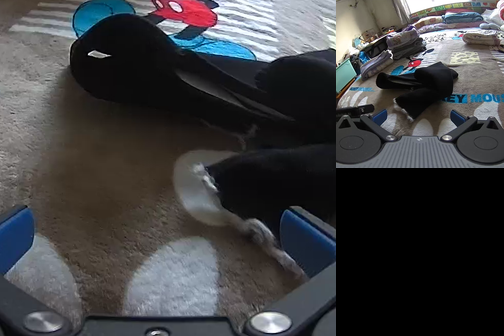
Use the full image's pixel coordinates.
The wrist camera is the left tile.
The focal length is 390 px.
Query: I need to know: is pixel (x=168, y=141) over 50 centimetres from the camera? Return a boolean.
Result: False
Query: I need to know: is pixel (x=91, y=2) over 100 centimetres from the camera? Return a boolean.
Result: False
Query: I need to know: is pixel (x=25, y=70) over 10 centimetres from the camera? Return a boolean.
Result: True
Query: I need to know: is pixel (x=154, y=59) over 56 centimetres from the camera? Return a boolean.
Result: False
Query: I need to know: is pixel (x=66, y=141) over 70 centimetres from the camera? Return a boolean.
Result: False
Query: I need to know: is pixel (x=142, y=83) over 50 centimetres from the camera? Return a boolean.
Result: False
